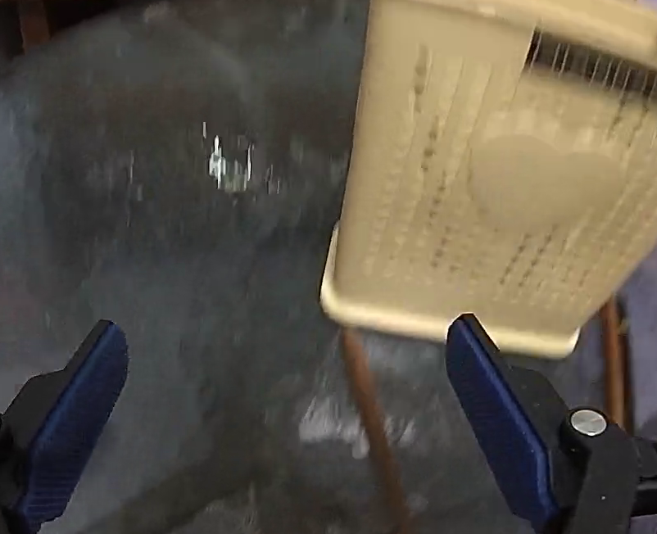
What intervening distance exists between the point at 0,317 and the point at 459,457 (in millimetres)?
216

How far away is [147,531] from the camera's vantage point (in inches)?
6.29

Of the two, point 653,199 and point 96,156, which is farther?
point 96,156

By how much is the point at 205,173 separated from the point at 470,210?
6.86 inches

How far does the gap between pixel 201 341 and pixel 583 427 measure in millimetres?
174

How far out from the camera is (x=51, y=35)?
59.8 cm

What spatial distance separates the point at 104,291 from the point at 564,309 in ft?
0.703

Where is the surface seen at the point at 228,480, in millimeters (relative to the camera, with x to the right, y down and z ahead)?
(-36, 84, 180)

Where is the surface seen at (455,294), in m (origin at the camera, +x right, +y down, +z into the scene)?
(0.055, 0.013, 0.212)

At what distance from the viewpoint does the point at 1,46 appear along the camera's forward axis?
0.642 metres

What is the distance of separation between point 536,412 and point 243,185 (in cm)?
23.5

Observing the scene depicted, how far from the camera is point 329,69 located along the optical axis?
0.393m

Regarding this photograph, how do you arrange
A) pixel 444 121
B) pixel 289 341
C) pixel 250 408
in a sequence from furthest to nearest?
pixel 289 341 → pixel 250 408 → pixel 444 121

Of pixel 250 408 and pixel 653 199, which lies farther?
pixel 250 408

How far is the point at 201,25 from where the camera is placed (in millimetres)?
426

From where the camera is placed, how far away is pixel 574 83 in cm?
12.8

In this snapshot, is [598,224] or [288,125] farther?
[288,125]

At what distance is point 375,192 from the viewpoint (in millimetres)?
175

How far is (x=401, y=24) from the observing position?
0.409ft

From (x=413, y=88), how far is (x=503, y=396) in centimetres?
9.2

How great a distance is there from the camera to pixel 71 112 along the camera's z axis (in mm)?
313

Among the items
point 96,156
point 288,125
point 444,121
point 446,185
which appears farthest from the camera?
point 288,125

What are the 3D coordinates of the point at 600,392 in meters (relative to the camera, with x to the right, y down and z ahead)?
(0.137, 0.068, 0.222)
